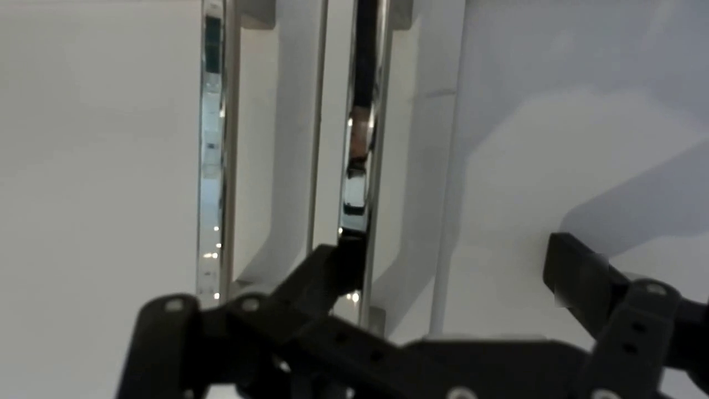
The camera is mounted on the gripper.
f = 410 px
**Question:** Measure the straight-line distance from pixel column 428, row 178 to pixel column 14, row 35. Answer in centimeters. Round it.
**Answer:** ~25 centimeters

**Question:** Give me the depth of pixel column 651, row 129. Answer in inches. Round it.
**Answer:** ~6 inches

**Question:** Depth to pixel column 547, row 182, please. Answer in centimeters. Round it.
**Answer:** ~15 centimeters

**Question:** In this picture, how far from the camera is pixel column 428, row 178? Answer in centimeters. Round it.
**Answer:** ~16 centimeters

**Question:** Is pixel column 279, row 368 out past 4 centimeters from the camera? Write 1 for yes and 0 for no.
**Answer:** 1

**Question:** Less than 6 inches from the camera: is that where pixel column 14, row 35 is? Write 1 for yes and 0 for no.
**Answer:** 0

